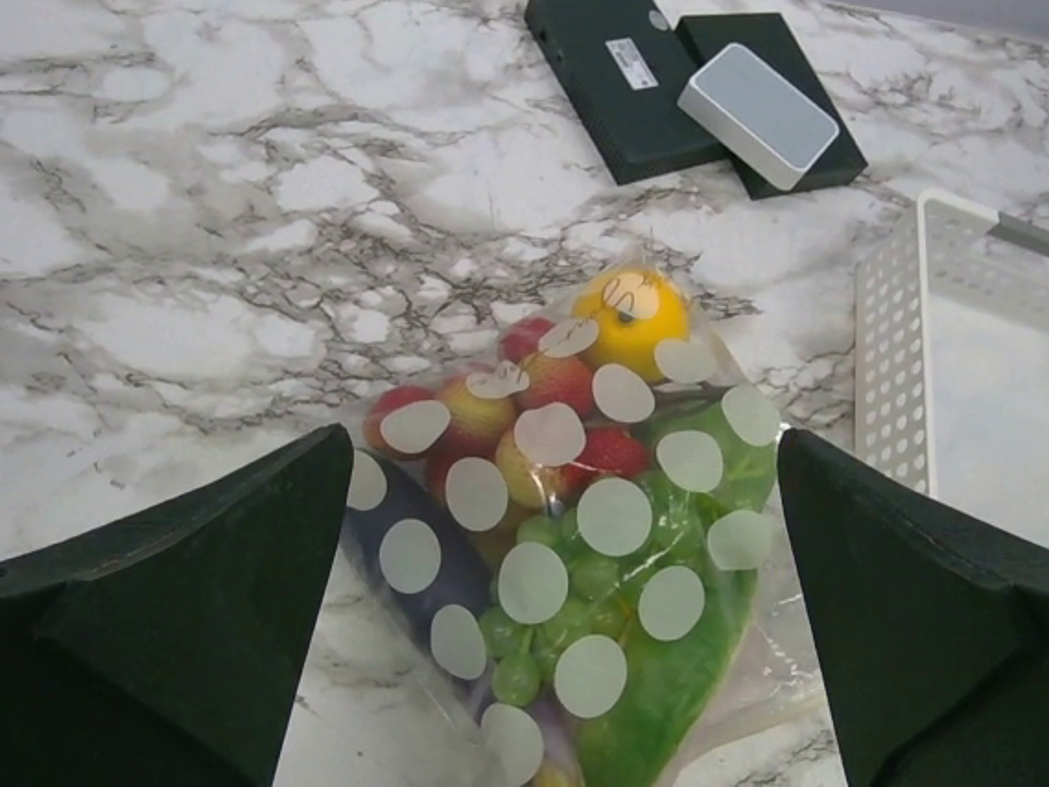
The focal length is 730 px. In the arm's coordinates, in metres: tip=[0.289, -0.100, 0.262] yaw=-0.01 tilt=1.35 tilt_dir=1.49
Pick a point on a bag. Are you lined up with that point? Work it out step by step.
Bag: pixel (563, 520)
Spot straight below the gripper: (464, 571)
Offset right in the picture ≈ 0.034 m
Offset up in the picture ≈ 0.017 m
Picture right, in the arm's axes = (cos(yaw), sin(yaw)) = (cos(-0.01), sin(-0.01)) = (1.000, -0.010)
Picture up, in the arm's axes = (-sin(yaw), cos(yaw)) = (0.010, 1.000)
Move = offset right · picture right + offset up · picture up = 0.034 · (1.000, -0.010) + 0.017 · (0.010, 1.000) = (0.034, 0.017) m
New position = tip + move = (0.289, -0.100) + (0.034, 0.017) = (0.323, -0.083) m
Length of the move = √(0.034² + 0.017²) = 0.038 m
Lined up (within 0.02 m)? 0.038 ≥ 0.02, so no
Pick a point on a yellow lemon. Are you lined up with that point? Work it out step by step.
Yellow lemon: pixel (636, 308)
Spot straight below the gripper: (464, 571)
Offset right in the picture ≈ 0.072 m
Offset up in the picture ≈ 0.125 m
Picture right, in the arm's axes = (cos(yaw), sin(yaw)) = (cos(-0.01), sin(-0.01)) = (1.000, -0.010)
Picture up, in the arm's axes = (-sin(yaw), cos(yaw)) = (0.010, 1.000)
Move = offset right · picture right + offset up · picture up = 0.072 · (1.000, -0.010) + 0.125 · (0.010, 1.000) = (0.073, 0.124) m
New position = tip + move = (0.289, -0.100) + (0.073, 0.124) = (0.362, 0.024) m
Length of the move = √(0.073² + 0.124²) = 0.144 m
Lined up (within 0.02 m)? 0.144 ≥ 0.02, so no
